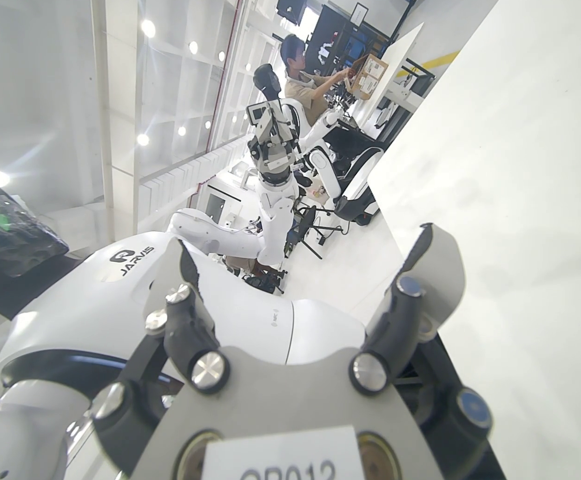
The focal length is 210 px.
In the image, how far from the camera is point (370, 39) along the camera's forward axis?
2.987m

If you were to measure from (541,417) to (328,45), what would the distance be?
4434mm

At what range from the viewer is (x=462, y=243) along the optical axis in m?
0.264

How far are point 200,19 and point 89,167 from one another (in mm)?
2805

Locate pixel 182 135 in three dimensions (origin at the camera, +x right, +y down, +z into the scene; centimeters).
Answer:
(-205.1, -202.8, 401.1)

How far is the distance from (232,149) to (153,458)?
5.693 m

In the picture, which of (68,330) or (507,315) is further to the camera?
(68,330)

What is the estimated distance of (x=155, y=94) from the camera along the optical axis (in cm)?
311.1

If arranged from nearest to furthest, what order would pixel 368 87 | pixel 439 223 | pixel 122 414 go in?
pixel 122 414 < pixel 439 223 < pixel 368 87

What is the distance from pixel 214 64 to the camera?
387.1cm

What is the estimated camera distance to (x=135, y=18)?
2118 mm

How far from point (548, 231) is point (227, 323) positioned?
0.459 meters

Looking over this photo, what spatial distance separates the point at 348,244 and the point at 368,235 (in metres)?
0.380

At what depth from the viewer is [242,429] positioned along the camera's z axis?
0.197ft

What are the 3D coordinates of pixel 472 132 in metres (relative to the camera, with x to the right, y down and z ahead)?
(0.312, -0.184, 0.314)

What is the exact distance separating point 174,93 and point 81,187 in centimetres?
196.3

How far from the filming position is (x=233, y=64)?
4.127 m

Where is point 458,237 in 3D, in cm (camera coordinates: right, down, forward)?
(24.0, -0.4, 27.5)

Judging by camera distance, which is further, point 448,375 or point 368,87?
point 368,87

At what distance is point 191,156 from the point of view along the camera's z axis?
4.636 meters

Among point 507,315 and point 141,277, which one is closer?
point 507,315

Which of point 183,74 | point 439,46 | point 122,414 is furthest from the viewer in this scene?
point 183,74

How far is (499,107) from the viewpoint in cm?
27.9
